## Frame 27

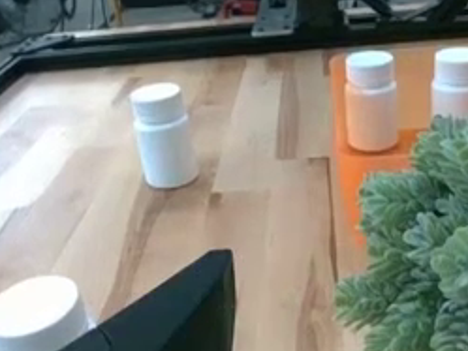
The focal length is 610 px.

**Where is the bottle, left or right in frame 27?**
Right.

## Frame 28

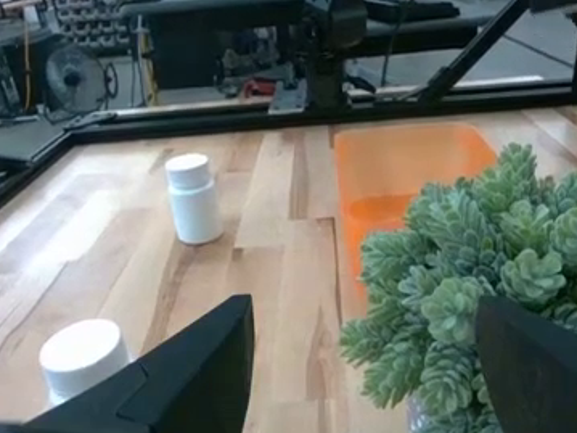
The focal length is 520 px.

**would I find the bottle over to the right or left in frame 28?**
Left.

